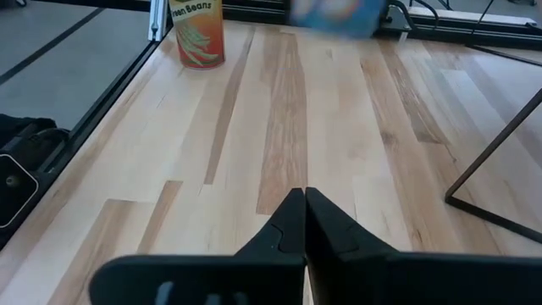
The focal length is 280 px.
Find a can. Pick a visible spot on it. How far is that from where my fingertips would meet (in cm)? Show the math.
Where the fingertips would meet: pixel (300, 201), depth ≈ 10.9 cm
Can: pixel (196, 13), depth ≈ 34.1 cm
Ahead = object depth − fingertip depth = 34.1 − 10.9 = 23.2 cm
Right of the fingertips ≈ -10.6 cm
Down from the fingertips ≈ -19.3 cm
Distance = √(ahead² + right² + down²) = √(23.2² + (-10.6)² + (-19.3)²) = 32.0 cm
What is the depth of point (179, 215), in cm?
23.8
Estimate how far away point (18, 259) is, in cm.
20.3
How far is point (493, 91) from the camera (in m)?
0.413
